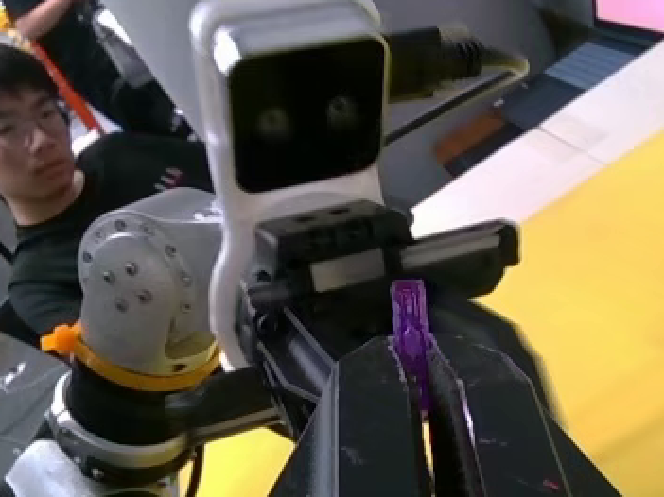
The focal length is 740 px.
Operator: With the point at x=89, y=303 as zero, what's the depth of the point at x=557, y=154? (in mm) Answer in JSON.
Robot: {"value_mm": 337}
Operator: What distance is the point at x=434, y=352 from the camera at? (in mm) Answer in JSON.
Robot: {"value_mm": 89}
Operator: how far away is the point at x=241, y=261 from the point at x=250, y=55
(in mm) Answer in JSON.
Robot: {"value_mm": 55}
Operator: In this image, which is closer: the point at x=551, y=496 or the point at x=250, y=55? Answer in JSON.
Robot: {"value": "point at x=551, y=496"}
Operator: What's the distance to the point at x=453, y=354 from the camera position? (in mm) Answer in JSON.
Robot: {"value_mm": 87}
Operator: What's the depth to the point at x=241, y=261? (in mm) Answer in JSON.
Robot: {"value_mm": 198}
